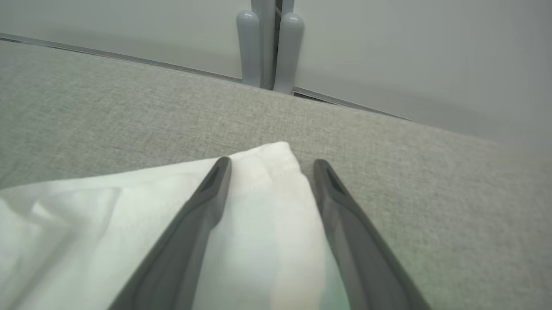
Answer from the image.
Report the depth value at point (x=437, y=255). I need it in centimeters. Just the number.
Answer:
9.6
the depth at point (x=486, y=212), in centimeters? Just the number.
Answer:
10.9
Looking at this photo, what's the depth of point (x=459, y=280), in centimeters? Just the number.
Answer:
9.1
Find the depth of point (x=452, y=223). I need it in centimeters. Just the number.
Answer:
10.4
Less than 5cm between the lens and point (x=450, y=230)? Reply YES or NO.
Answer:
NO
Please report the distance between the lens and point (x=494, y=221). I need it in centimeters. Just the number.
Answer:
10.7
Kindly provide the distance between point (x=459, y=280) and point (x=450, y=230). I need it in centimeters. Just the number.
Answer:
2.3
